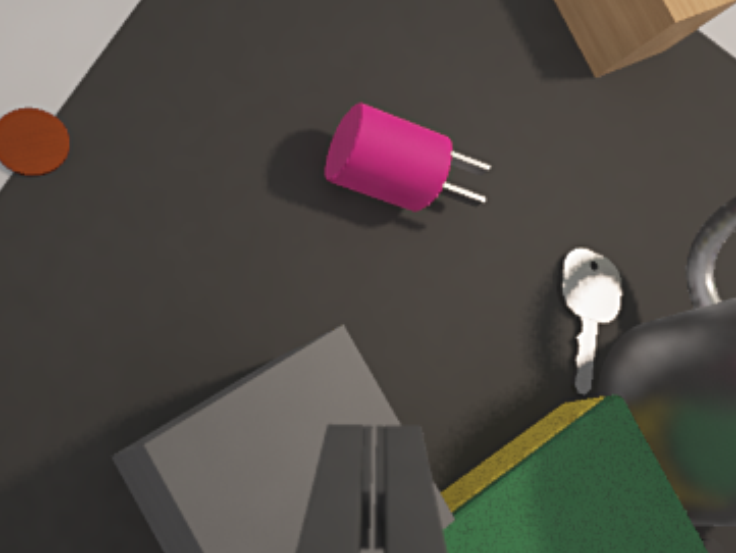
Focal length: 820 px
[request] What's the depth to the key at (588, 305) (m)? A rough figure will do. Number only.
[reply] 0.32
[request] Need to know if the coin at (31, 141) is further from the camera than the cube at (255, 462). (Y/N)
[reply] Y.
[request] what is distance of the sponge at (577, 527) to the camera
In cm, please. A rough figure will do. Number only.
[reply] 26
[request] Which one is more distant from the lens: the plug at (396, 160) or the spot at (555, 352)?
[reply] spot at (555, 352)
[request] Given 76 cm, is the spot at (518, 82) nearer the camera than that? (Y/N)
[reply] Y.
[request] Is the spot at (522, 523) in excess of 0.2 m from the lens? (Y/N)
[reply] Y.
